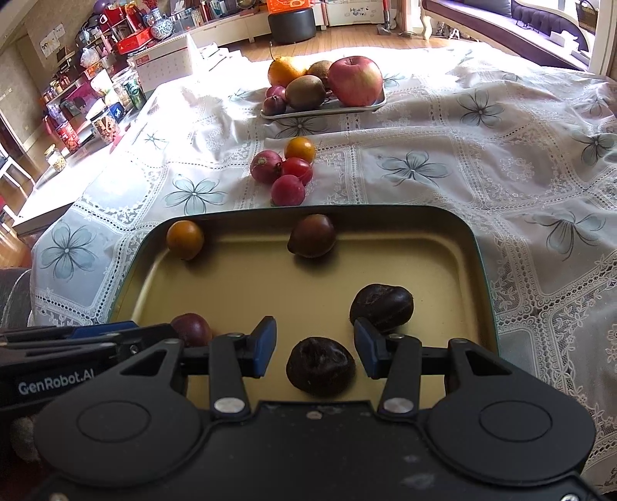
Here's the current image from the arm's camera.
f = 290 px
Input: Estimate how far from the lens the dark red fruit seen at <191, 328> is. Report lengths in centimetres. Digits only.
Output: 20.1
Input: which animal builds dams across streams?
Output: The beaver
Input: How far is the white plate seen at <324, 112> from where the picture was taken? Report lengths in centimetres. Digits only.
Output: 37.5
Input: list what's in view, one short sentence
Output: A black gripper, a gold-toned tray with small round fruit-like items, a floral lace tablecloth, more fruit behind, and a cluttered room in the background.
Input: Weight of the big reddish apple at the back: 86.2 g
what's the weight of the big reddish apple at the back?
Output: 86.2 g
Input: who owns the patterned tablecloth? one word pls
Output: Unknown
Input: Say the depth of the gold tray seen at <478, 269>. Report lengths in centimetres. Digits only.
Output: 18.6
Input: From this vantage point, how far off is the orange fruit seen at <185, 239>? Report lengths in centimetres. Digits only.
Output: 25.7
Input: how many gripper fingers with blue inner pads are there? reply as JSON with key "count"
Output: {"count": 2}
